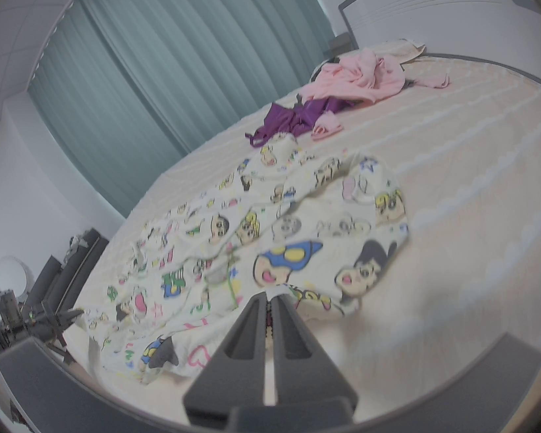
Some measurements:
which of the spot at 325,137 and the spot at 191,205 does the camera see from farther away -> The spot at 191,205.
How long would a straight line from the spot at 122,171 to the spot at 191,205 be? -> 77.6 inches.
Does the spot at 190,312 lie beyond 3 inches of the camera? True or false? -> True.
depth of the spot at 219,118 -> 53.3 inches.
Which object lies further away from the lens, the spot at 316,284 or the spot at 122,171? -> The spot at 122,171.
